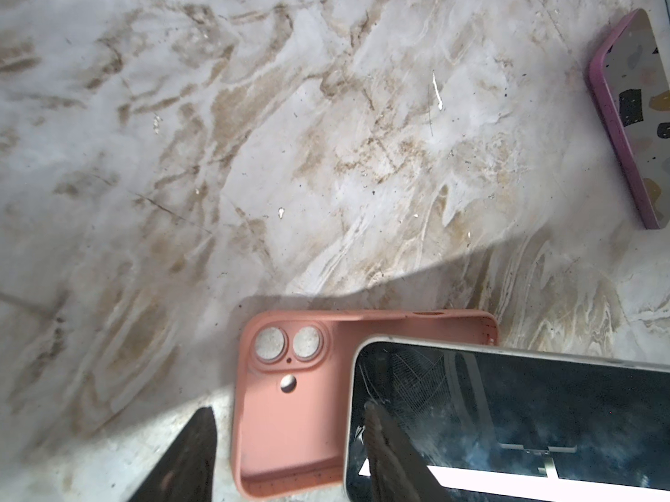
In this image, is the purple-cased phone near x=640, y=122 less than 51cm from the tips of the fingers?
yes
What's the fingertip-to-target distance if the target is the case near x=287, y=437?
5.5cm
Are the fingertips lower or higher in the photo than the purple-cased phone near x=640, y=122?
lower
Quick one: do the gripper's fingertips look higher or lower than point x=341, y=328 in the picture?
lower
